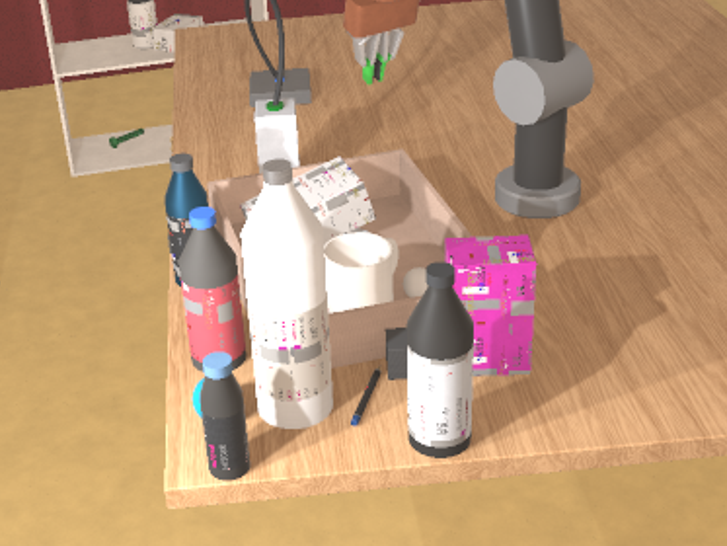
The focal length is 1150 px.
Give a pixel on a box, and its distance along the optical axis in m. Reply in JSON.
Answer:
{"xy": [497, 299], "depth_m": 1.329}

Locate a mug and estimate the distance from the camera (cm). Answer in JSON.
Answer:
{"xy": [359, 281], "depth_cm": 143.3}

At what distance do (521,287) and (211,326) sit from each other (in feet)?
1.191

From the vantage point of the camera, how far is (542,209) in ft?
5.549

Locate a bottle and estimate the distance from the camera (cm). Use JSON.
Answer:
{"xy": [223, 420], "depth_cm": 119.4}

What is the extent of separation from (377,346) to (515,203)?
0.403 meters

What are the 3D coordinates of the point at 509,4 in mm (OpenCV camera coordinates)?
(199, -366, 1598)

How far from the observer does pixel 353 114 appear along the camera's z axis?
6.715 feet

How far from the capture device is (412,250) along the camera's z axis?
5.356 ft

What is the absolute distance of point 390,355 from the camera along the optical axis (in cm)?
136.4

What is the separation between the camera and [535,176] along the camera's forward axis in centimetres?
169.4

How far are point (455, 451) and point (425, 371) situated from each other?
0.366 ft

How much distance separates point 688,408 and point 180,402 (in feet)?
1.898

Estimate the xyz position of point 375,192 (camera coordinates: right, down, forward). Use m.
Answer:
(0.017, -0.123, 1.761)

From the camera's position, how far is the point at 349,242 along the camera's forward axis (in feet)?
4.923

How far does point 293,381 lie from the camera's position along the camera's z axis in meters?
1.274

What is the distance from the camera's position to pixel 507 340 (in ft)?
4.458
